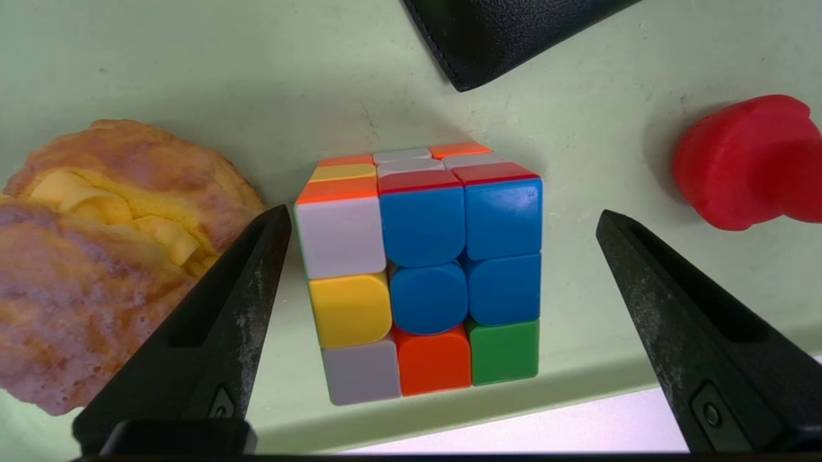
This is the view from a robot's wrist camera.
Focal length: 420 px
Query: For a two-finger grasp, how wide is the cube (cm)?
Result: 1.8 cm.
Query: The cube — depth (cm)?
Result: 9.7 cm.
